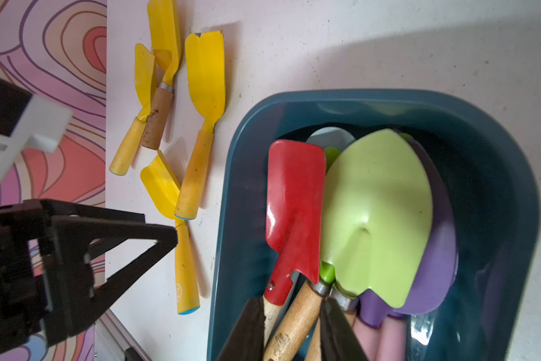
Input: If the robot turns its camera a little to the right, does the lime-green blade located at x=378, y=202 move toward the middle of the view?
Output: yes
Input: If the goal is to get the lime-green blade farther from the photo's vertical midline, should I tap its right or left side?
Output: left
